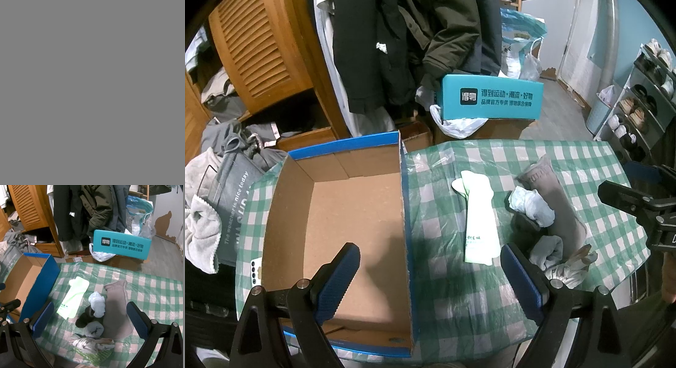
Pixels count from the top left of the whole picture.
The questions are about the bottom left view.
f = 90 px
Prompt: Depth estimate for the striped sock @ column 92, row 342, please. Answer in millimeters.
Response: 183

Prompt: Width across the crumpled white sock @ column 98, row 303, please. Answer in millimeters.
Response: 48

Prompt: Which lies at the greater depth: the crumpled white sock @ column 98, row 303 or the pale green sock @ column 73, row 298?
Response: pale green sock

